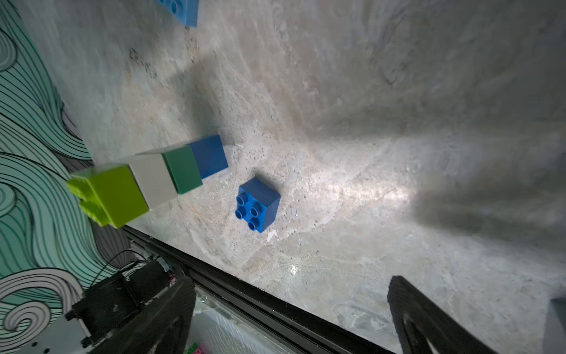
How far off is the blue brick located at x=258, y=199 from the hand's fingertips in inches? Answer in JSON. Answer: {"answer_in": 3.1}
